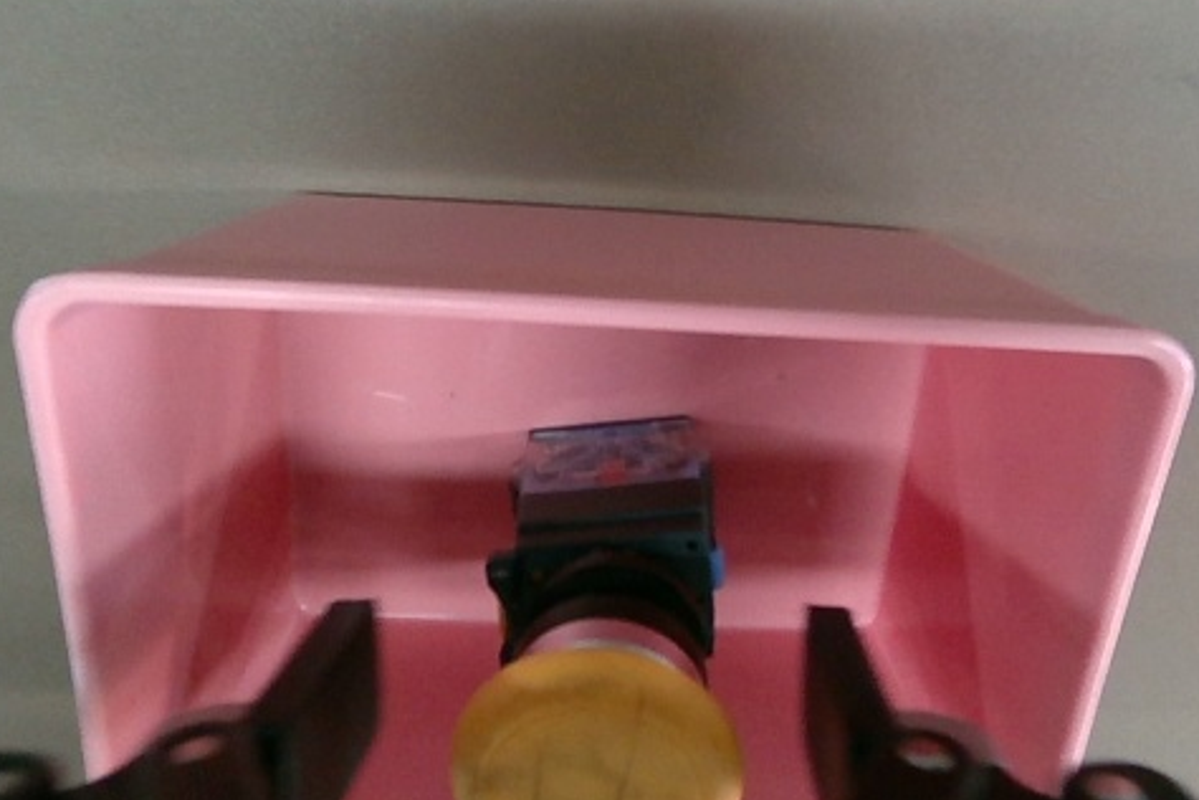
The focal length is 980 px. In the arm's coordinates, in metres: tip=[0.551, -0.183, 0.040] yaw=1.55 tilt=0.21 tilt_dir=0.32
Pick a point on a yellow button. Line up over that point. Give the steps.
Yellow button: at (595, 773)
Spot straight below the gripper: (597, 649)
Offset right in the picture ≈ -0.001 m
Offset up in the picture ≈ 0.011 m (measured in the arm's xy plane; from this camera angle, the point appears below the landing spot)
Picture right, in the arm's axes = (cos(yaw), sin(yaw)) = (cos(1.55), sin(1.55)) = (0.021, 1.000)
Picture up, in the arm's axes = (-sin(yaw), cos(yaw)) = (-1.000, 0.021)
Move = offset right × picture right + offset up × picture up = -0.001 × (0.021, 1.000) + 0.011 × (-1.000, 0.021) = (-0.011, -0.001) m
Goal = tip + move = (0.551, -0.183) + (-0.011, -0.001) = (0.540, -0.184) m
Length of the move = √((-0.011)² + (-0.001)²) = 0.011 m
Lined up before moving (within 0.02 m)? 0.011 < 0.02, so yes
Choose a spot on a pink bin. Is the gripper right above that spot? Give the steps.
Pink bin: at (150, 439)
Spot straight below the gripper: (597, 649)
Offset right in the picture ≈ -0.062 m
Offset up in the picture ≈ 0.046 m
Picture right, in the arm's axes = (cos(yaw), sin(yaw)) = (cos(1.55), sin(1.55)) = (0.021, 1.000)
Picture up, in the arm's axes = (-sin(yaw), cos(yaw)) = (-1.000, 0.021)
Move = offset right × picture right + offset up × picture up = -0.062 × (0.021, 1.000) + 0.046 × (-1.000, 0.021) = (-0.047, -0.061) m
Goal = tip + move = (0.551, -0.183) + (-0.047, -0.061) = (0.504, -0.244) m
Length of the move = √((-0.047)² + (-0.061)²) = 0.077 m
Lined up (within 0.02 m)? 0.077 ≥ 0.02, so no
